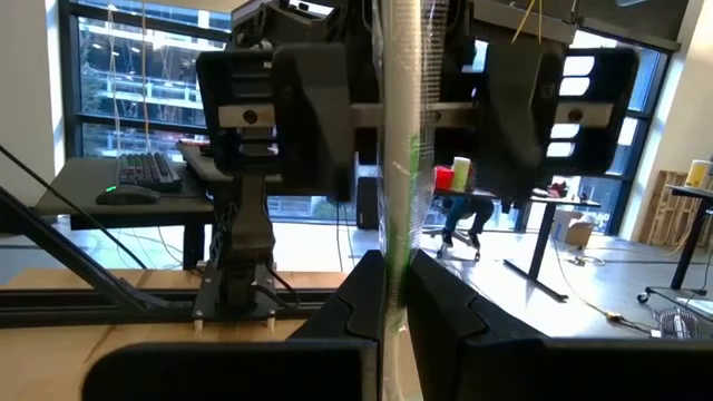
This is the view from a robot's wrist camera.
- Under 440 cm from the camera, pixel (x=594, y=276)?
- Yes
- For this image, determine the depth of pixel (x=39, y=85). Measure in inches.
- 102.2 in
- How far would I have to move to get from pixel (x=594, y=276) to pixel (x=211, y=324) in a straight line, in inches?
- 145.7 in
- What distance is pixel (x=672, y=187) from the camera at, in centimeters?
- 277.2 cm
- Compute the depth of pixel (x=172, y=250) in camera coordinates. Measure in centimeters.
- 242.2 cm
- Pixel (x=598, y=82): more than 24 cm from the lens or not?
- No
